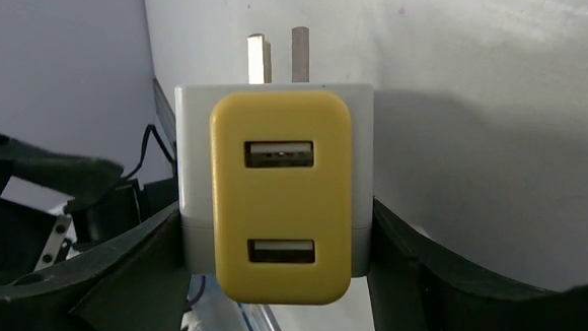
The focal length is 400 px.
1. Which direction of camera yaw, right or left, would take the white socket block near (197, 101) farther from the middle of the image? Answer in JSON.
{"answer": "right"}
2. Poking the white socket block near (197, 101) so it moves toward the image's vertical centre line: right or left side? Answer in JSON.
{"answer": "left"}
